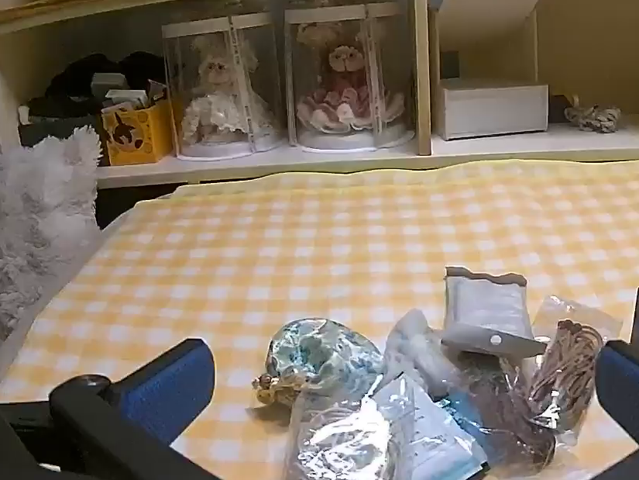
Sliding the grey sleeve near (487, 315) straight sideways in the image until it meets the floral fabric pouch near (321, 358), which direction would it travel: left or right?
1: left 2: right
1
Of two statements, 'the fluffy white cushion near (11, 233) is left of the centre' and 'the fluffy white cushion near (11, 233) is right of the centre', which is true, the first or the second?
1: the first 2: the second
1
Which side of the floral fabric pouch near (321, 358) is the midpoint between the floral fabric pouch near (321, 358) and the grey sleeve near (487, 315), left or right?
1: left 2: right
2
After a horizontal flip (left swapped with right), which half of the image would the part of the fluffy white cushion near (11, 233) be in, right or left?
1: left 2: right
2
